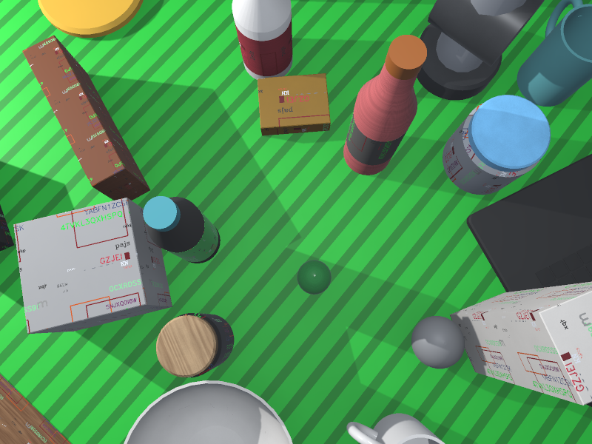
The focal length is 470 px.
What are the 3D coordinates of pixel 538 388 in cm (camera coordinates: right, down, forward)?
(20.3, 13.9, 39.7)

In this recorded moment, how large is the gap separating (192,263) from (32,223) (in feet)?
0.577

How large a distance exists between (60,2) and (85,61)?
0.275 feet

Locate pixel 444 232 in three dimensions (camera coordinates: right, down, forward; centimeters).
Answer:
(18.1, 1.3, 57.8)

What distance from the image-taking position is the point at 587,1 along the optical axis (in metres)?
0.639

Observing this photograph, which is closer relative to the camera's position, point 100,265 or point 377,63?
point 100,265

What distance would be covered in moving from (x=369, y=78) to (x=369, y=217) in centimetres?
18.6

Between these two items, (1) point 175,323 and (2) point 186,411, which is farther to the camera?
(2) point 186,411

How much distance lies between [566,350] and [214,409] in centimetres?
36.3

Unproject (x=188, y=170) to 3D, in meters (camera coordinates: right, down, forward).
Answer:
(-0.135, -0.065, 0.596)

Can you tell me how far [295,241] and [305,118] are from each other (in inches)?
5.99

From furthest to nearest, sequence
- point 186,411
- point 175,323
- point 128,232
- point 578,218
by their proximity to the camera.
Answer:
point 578,218, point 186,411, point 128,232, point 175,323

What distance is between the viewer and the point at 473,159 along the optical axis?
51.0 cm

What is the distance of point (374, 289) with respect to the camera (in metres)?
0.565

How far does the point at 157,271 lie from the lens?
0.534 meters

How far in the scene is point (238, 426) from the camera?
1.742 feet

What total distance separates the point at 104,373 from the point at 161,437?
10.0cm

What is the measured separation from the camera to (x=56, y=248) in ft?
1.568

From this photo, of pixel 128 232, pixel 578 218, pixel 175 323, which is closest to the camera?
pixel 175 323

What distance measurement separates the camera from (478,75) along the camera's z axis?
1.906ft

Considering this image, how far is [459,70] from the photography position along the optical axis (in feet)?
1.899

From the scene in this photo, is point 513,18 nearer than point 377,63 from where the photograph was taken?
Yes

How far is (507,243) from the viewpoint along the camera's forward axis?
562 mm
